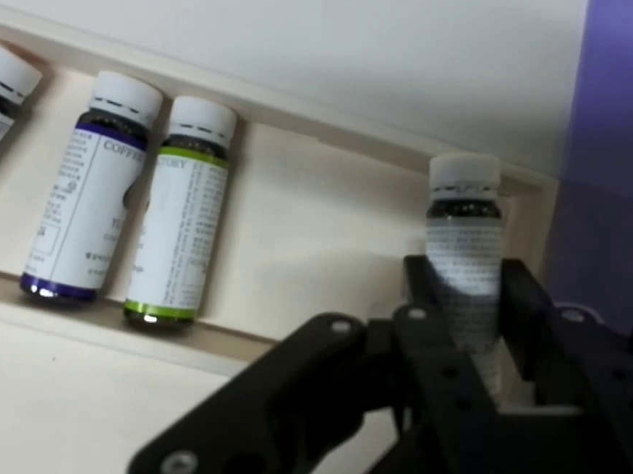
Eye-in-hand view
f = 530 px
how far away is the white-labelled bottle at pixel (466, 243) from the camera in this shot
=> 0.149 metres.
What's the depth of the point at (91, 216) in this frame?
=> 0.182 metres.
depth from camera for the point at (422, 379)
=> 0.094 metres.
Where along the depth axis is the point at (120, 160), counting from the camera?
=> 0.184 metres.
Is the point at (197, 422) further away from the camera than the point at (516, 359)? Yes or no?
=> No.
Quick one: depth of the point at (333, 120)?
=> 0.183 metres.
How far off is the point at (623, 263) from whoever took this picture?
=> 0.206 metres.
